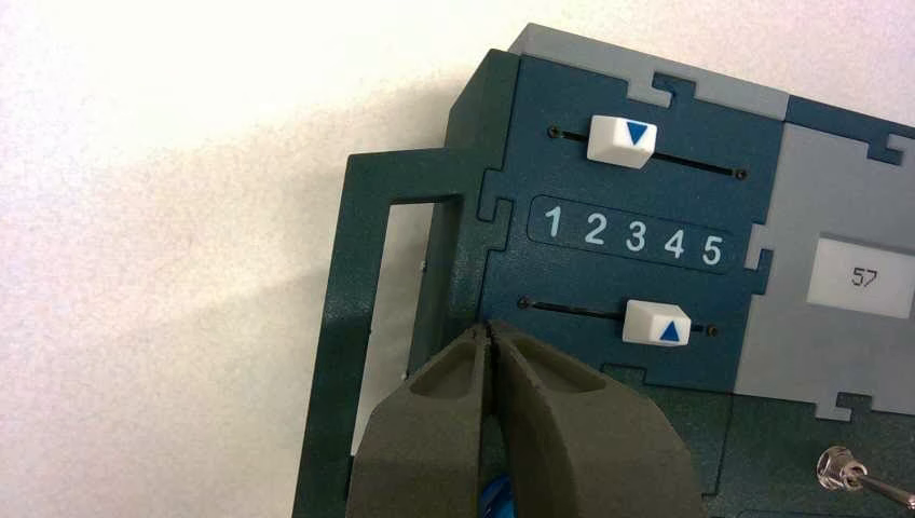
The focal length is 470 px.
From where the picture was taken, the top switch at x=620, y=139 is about 14 cm away.
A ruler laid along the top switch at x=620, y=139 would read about 2 cm.
